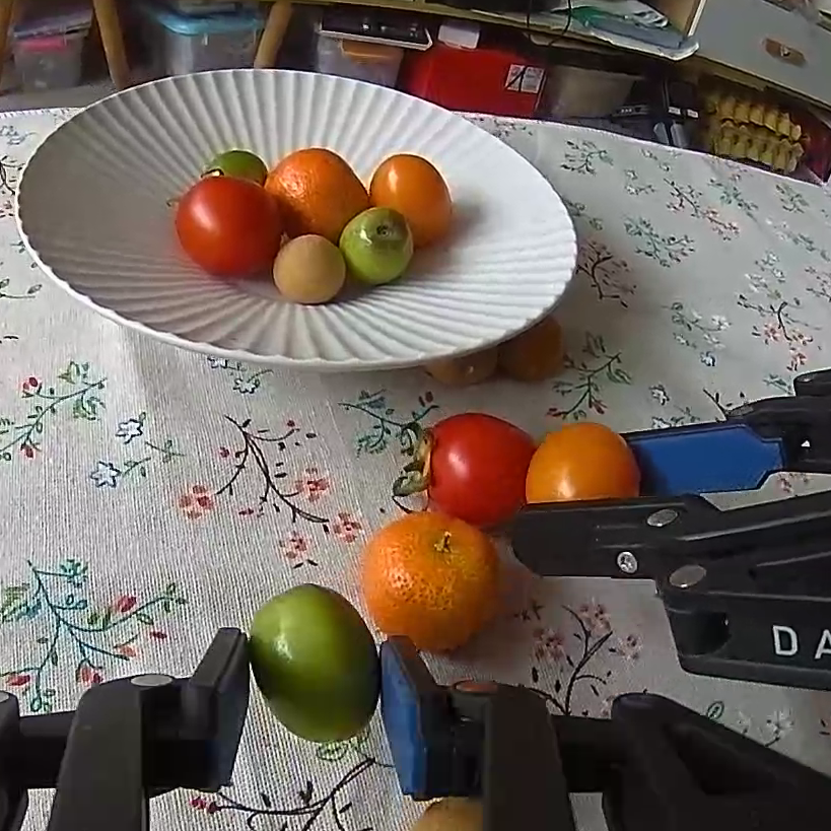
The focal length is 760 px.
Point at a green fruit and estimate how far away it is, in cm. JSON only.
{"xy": [315, 663], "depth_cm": 14.2}
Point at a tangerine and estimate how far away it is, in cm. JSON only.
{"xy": [427, 571], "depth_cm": 18.3}
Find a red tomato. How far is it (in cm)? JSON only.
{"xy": [230, 223], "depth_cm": 25.2}
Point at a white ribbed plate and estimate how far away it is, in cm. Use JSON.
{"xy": [107, 178], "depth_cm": 27.4}
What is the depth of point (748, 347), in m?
0.315
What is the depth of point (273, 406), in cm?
24.8
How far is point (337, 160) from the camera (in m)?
0.271
